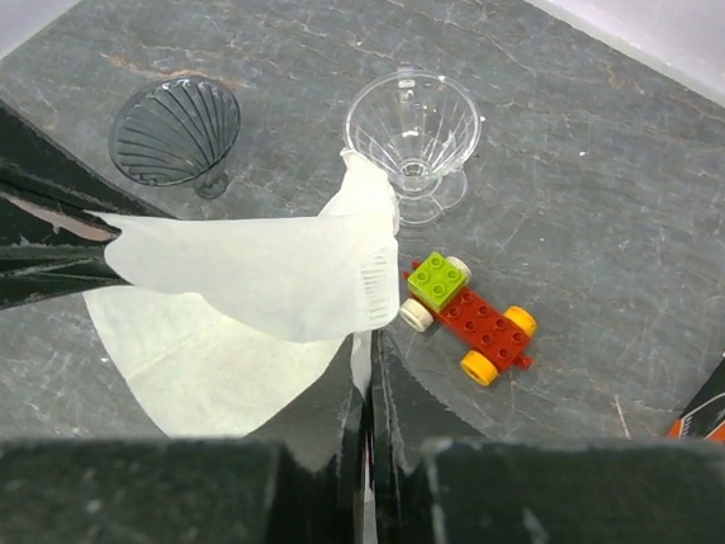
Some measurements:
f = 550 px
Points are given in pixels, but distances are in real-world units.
The vector from the spot at pixel (x=663, y=406) to the spot at pixel (x=535, y=55) has a length of 0.350 metres.
The camera's distance to the spot at pixel (x=32, y=109) comes out to 0.584 metres.
Measured from the camera, the spot at pixel (x=535, y=55) is 0.542 metres away.
